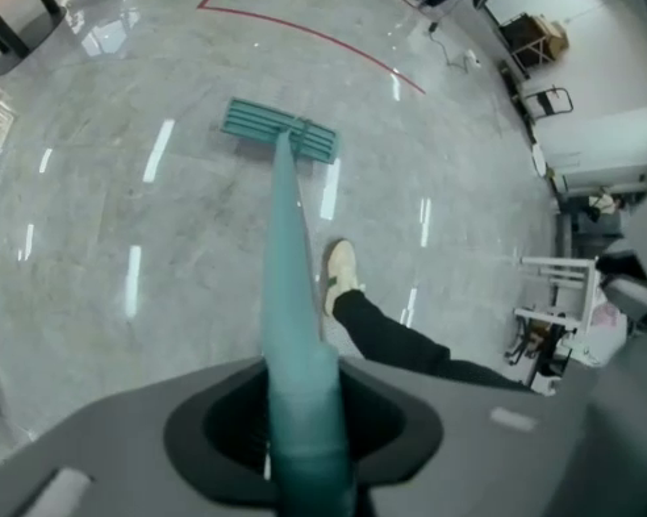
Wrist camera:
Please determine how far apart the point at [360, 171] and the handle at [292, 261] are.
About 67.3cm, straight-line.
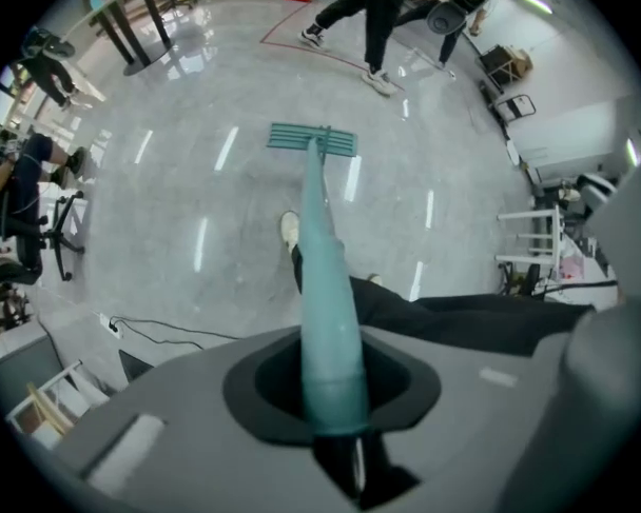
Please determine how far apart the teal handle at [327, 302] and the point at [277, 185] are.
About 68.3cm, straight-line.
